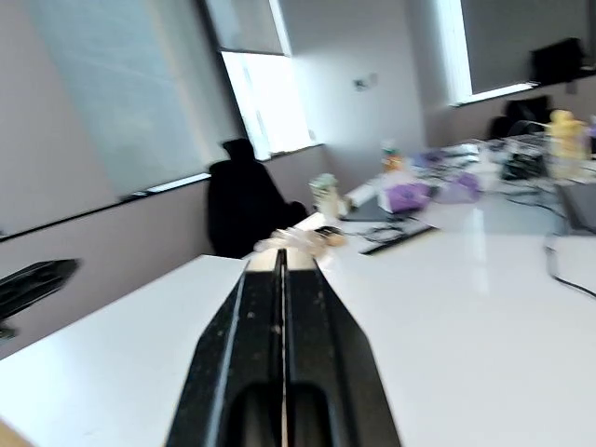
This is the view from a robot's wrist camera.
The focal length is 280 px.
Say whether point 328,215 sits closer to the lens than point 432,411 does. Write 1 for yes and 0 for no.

0

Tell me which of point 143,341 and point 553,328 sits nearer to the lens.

point 553,328

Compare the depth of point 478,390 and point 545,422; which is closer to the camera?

point 545,422

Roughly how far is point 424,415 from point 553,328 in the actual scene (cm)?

21.2

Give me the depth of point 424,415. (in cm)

28.8

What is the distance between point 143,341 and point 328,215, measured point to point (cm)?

65.7

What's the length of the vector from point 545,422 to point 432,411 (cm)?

9.5

